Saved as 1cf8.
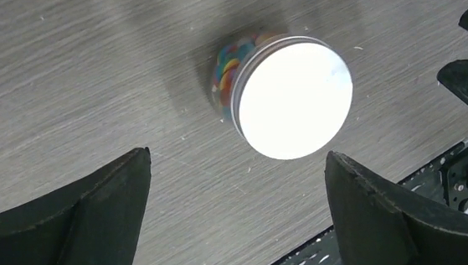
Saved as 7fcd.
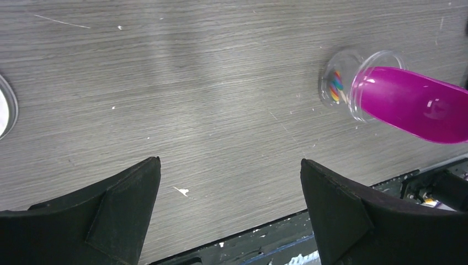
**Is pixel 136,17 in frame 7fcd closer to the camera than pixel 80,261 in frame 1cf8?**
No

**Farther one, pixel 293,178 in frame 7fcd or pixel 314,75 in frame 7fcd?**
Pixel 293,178 in frame 7fcd

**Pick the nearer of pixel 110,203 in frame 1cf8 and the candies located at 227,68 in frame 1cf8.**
Pixel 110,203 in frame 1cf8

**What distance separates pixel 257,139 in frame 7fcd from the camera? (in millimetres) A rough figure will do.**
305 mm

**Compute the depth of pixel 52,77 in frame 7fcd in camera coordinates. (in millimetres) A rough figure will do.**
203 mm

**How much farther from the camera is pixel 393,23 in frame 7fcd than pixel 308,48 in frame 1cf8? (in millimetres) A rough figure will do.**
89 mm

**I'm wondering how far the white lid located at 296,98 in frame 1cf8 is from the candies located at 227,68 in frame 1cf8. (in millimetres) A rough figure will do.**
55 mm

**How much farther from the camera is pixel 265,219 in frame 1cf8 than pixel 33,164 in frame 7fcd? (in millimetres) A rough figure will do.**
133 mm

